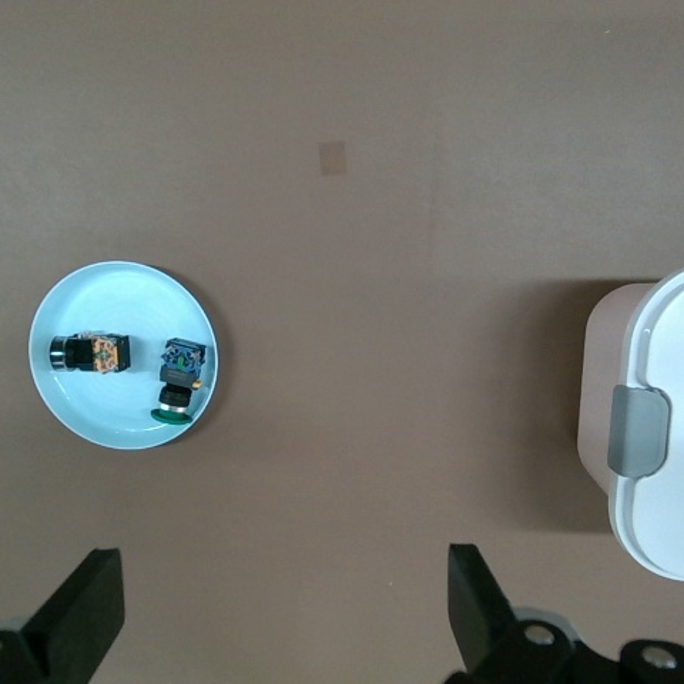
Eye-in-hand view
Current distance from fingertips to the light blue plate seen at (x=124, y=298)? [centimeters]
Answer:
42.7 centimeters
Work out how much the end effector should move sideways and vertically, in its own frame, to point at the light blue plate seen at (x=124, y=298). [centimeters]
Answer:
left 18.3 centimeters, up 7.8 centimeters
